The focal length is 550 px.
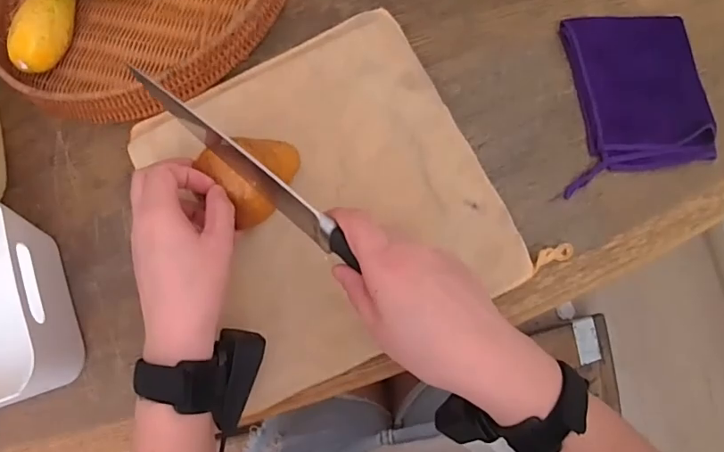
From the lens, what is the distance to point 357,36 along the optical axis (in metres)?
0.467

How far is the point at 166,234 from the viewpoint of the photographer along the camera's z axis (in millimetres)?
326

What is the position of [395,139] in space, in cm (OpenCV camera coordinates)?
(2.9, -7.0, 44.7)

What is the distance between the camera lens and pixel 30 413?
416 mm

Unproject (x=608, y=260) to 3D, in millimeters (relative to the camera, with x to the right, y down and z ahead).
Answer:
(220, 28, 450)

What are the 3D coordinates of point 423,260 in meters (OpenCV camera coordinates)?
(0.036, 0.020, 0.317)

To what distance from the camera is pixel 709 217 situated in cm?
45.6

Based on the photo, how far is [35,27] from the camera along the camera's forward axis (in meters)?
0.433

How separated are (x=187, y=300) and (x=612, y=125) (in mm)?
393

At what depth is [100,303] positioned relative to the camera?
0.447 meters

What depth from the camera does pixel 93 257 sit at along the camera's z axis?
1.489 feet

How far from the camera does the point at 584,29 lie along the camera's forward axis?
48.1 centimetres

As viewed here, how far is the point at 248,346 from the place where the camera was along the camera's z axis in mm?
375

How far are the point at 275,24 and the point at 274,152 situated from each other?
0.518 feet
